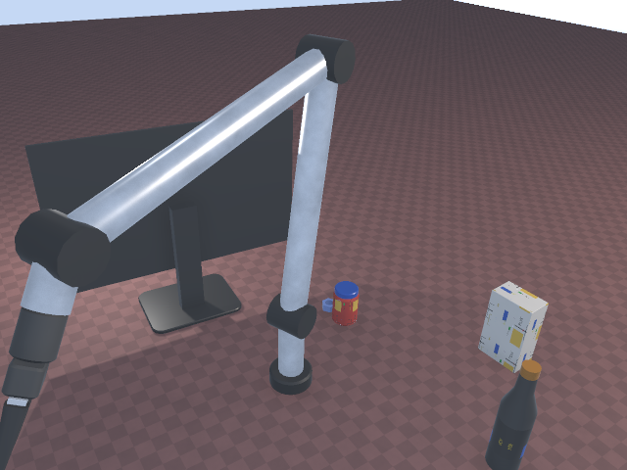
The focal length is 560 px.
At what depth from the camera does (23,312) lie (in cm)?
58.7

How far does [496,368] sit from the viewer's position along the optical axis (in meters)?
1.212

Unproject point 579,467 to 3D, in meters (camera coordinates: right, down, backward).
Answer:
(0.479, 0.419, -1.001)

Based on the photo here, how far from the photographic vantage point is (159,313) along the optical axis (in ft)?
4.327

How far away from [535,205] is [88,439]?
1546 mm

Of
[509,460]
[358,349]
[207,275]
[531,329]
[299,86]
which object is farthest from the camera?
[207,275]

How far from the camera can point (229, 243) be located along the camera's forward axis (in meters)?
1.344

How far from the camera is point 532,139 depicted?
97.15 inches

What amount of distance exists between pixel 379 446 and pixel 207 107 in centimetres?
206.0

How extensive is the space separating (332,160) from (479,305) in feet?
3.198

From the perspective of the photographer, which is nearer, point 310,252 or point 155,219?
point 310,252

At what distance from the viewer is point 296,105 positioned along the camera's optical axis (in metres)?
2.779

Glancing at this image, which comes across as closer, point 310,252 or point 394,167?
point 310,252

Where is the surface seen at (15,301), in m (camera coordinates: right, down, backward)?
(-0.728, 0.161, -1.358)

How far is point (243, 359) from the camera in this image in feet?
3.967

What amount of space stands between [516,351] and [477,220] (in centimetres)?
69.0

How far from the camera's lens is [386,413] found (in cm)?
109.3
